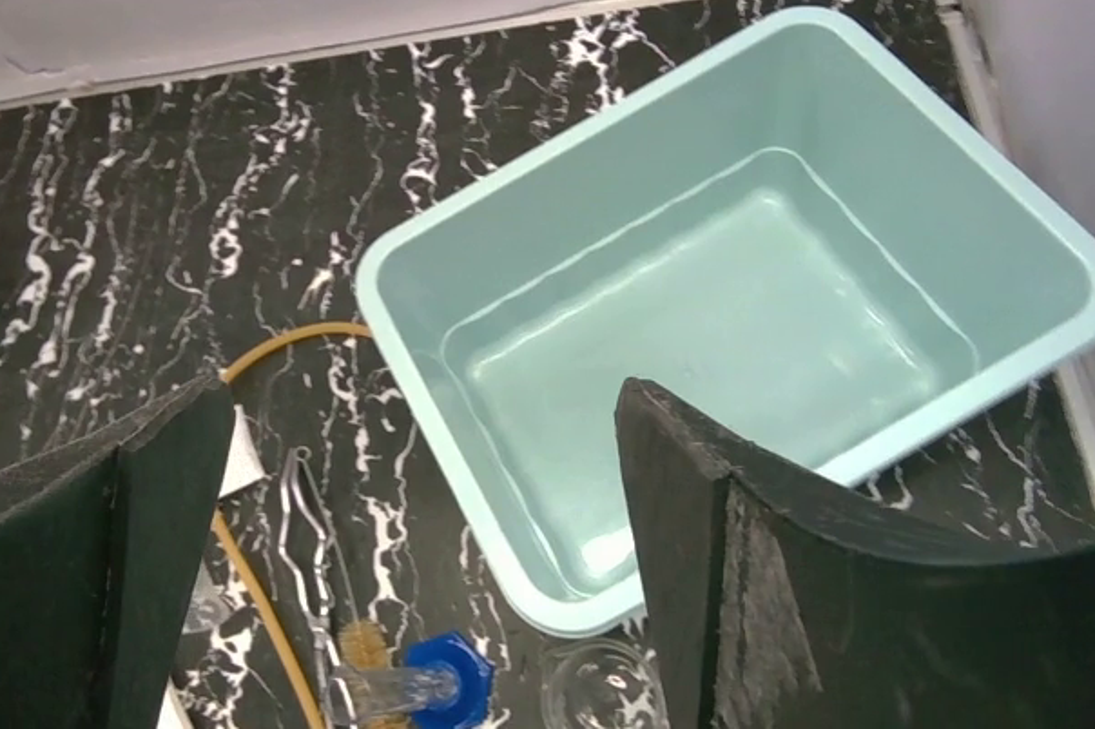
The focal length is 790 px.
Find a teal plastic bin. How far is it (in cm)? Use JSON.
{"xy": [771, 243], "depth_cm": 50.4}
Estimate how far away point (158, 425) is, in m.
0.115
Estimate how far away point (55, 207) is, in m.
0.666
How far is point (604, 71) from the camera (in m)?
0.595
